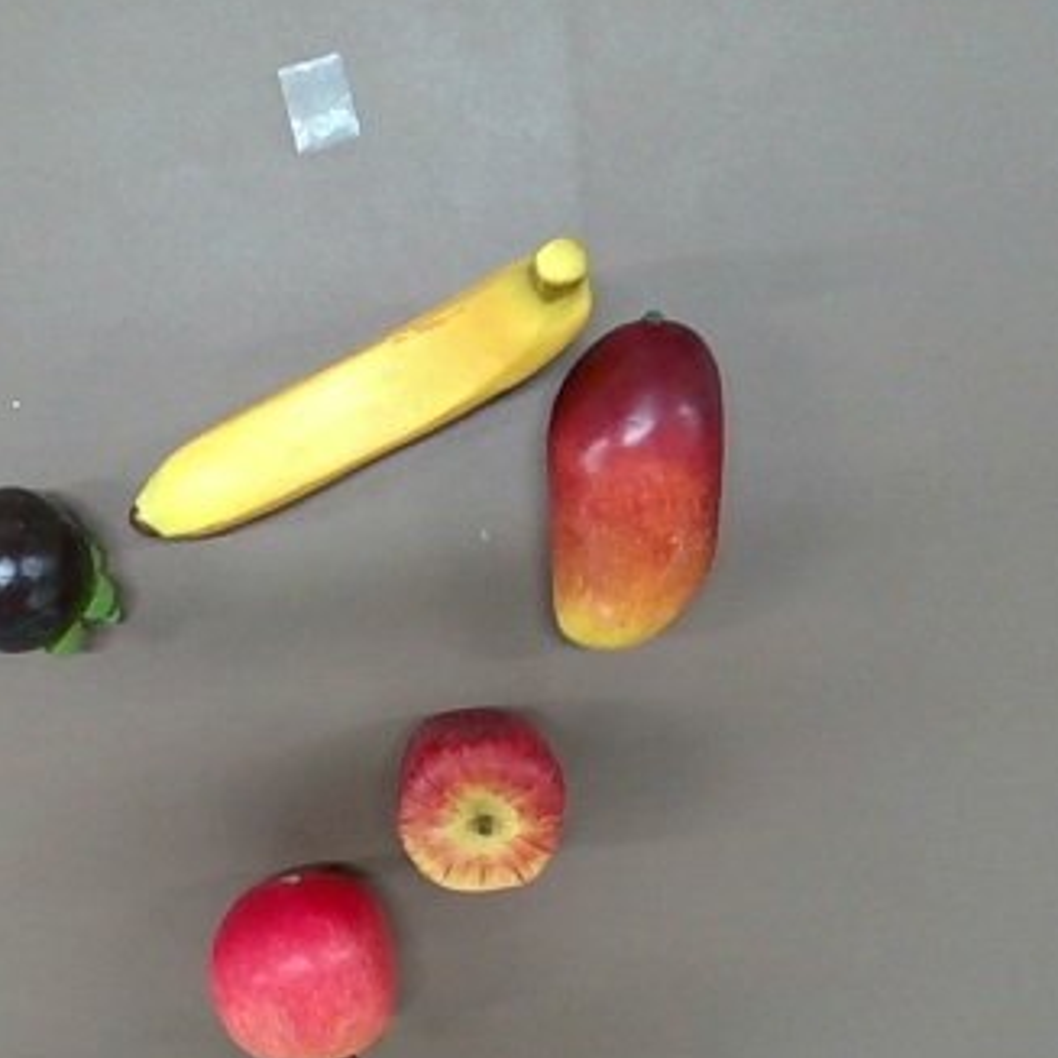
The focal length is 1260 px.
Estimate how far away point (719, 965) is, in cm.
54.8
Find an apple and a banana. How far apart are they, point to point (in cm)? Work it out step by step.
Apple: pixel (483, 800), depth ≈ 46.3 cm
Banana: pixel (357, 399), depth ≈ 45.2 cm
Offset in the image plane ≈ 15.3 cm
Depth offset = 46.3 − 45.2 = 1.1 cm
Straight-line distance = √(offset in the image plane² + depth offset²) = √(15.3² + 1.1²) = 15.3 cm
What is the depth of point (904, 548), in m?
0.493
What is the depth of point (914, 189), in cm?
45.6
